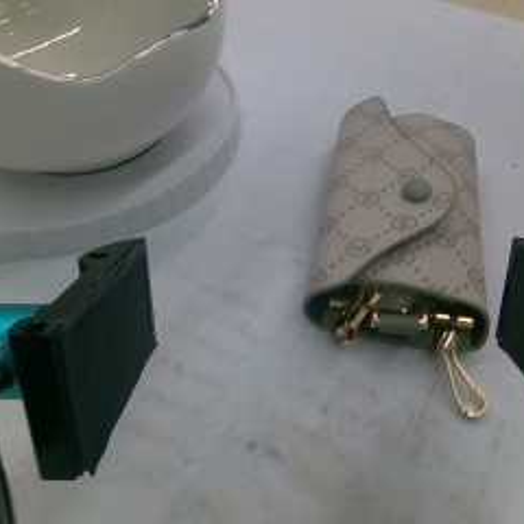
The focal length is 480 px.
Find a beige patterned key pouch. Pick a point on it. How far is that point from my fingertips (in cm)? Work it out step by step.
Where the fingertips would meet: at (324, 293), depth ~ 11.4 cm
Beige patterned key pouch: at (398, 291), depth ~ 15.5 cm
Forward = object depth - fingertip depth = 15.5 - 11.4 = 4.1 cm
Right of the fingertips ~ 2.8 cm
Down from the fingertips ~ 0.2 cm
Distance = sqrt(forward**2 + right**2 + down**2) = sqrt(4.1**2 + 2.8**2 + 0.2**2) = 5.0 cm
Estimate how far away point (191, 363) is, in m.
0.16
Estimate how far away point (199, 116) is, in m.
0.23
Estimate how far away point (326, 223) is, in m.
0.17
